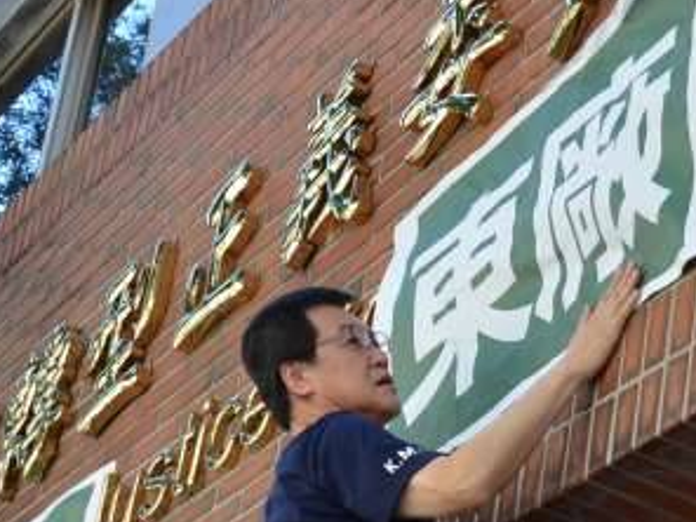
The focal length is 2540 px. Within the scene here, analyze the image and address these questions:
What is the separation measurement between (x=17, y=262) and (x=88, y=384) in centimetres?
131

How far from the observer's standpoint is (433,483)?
182 inches

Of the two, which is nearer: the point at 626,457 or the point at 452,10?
the point at 626,457

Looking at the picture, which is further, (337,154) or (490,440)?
(337,154)

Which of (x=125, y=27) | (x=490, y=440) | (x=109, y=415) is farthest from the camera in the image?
(x=125, y=27)

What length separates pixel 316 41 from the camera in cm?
736

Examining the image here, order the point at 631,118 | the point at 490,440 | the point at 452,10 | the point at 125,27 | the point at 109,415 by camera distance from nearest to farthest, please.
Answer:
the point at 490,440 < the point at 631,118 < the point at 452,10 < the point at 109,415 < the point at 125,27

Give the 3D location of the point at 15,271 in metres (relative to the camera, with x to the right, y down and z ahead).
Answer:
(-1.19, 0.04, 9.11)

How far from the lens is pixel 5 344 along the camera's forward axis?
29.1 feet

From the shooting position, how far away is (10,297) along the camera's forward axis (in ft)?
29.7

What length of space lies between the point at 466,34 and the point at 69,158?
3.19 meters

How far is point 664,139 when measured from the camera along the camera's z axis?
518 centimetres

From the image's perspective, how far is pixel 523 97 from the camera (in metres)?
5.91

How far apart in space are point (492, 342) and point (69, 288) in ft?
10.5

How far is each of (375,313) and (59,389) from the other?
213 cm

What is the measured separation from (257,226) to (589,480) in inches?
94.4

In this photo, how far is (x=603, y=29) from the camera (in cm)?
563

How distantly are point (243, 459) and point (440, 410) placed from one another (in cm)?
106

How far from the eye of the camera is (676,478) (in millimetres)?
4914

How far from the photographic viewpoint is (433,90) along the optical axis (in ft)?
20.8

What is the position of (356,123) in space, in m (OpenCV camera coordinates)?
(0.02, -0.36, 6.70)

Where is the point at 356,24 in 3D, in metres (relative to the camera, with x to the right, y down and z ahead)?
(0.02, -0.66, 7.11)

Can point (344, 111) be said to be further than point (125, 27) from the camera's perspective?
No
